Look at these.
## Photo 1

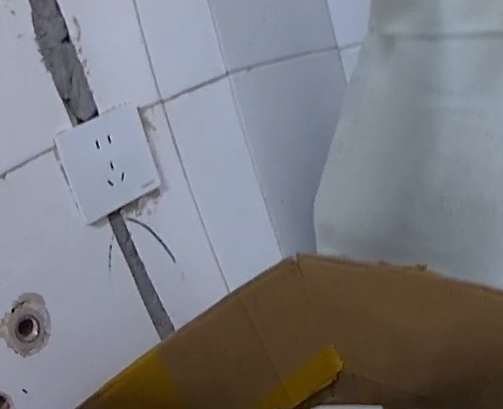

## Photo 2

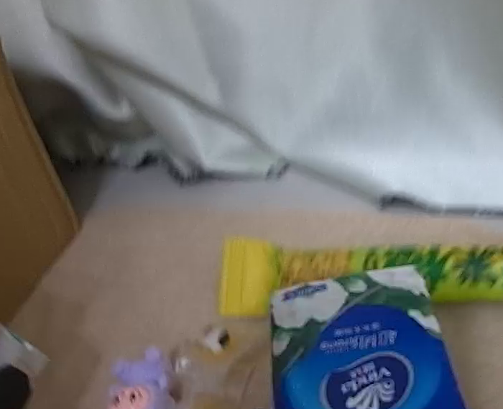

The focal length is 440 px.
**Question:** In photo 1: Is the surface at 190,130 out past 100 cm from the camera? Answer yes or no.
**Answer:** no

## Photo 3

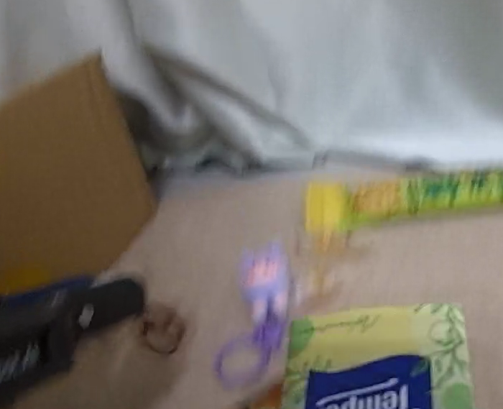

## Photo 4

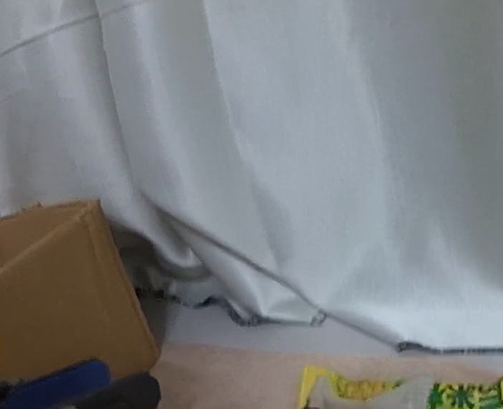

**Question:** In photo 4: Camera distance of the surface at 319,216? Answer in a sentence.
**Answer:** It's about 36.1 cm away.

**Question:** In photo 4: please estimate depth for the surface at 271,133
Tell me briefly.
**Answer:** Estimated at 34.3 cm.

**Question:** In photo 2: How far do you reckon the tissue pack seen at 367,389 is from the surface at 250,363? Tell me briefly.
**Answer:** 7.8 cm or so.

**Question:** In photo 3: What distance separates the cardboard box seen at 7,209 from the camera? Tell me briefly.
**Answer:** Roughly 26.0 cm from the viewpoint.

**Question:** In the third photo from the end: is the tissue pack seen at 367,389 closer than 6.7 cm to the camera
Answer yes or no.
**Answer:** no

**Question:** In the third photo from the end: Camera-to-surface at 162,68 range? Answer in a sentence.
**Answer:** It's about 27.4 cm away.

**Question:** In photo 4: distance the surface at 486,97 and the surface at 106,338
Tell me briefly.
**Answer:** ~33.7 cm

